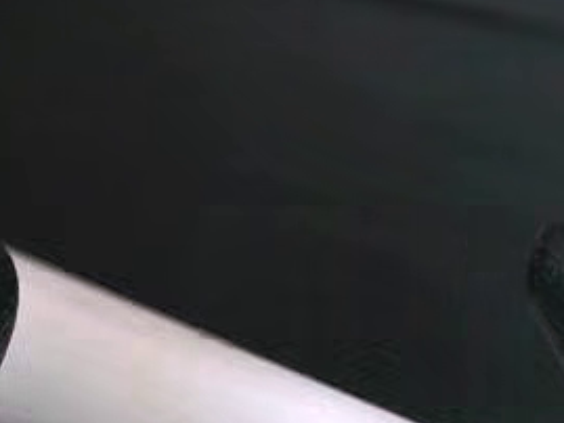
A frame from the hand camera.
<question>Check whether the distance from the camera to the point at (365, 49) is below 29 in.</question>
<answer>yes</answer>
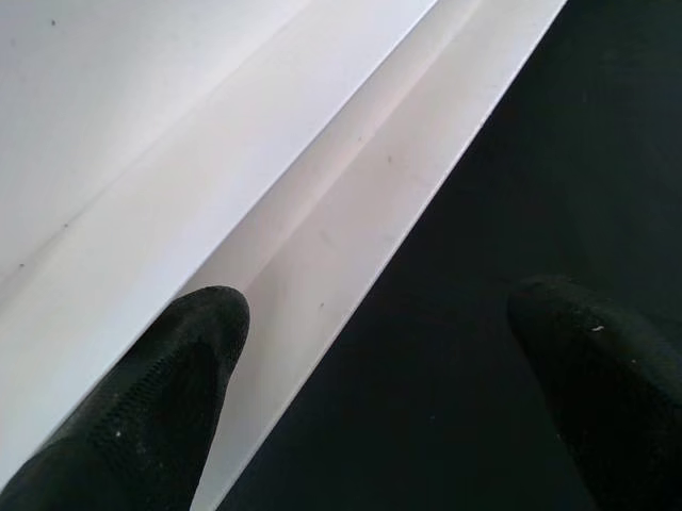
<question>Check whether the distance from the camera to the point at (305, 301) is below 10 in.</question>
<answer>yes</answer>
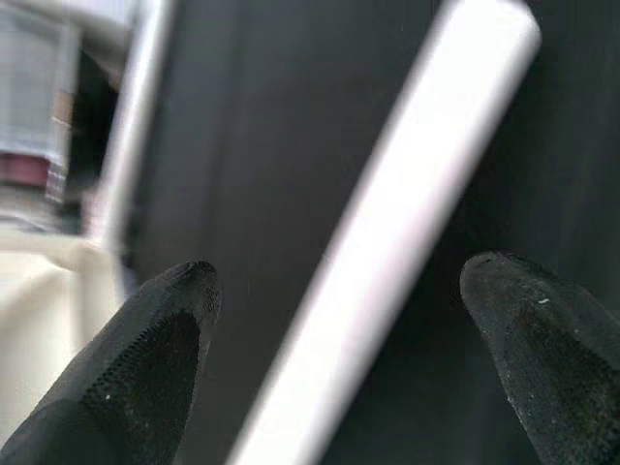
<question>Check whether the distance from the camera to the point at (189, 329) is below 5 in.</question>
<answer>yes</answer>
